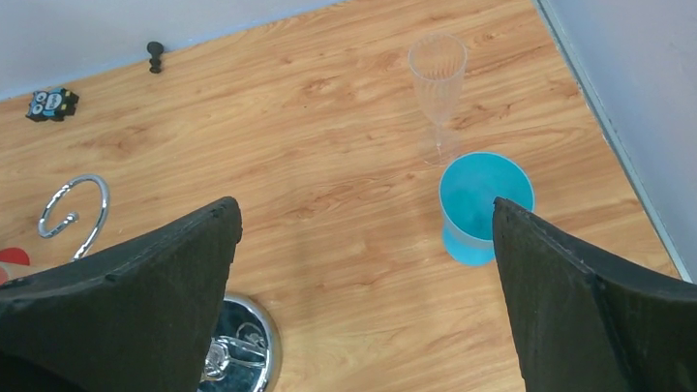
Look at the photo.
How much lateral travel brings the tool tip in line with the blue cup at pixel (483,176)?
Right: 106mm.

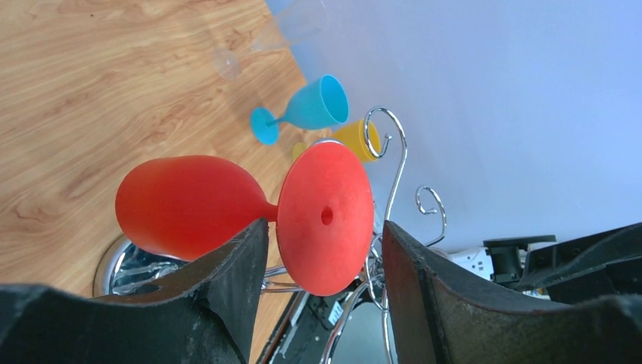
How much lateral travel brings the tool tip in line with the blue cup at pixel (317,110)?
Left: 15mm.

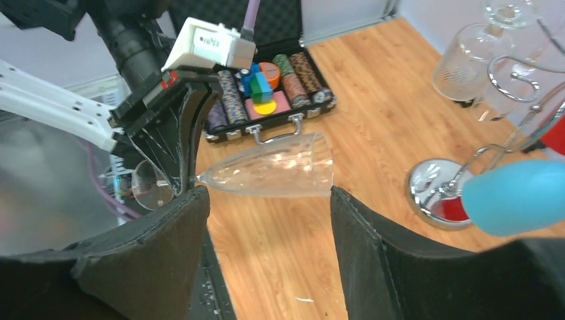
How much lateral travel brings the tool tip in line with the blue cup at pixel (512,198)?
Right: 251mm.

